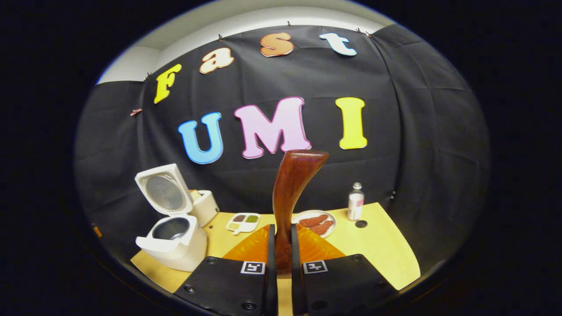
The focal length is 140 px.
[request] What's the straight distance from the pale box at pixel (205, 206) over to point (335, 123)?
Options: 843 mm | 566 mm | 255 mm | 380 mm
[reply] 843 mm
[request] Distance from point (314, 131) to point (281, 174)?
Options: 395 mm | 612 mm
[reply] 612 mm
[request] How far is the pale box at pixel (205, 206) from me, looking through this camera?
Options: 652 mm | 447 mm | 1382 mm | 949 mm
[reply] 652 mm
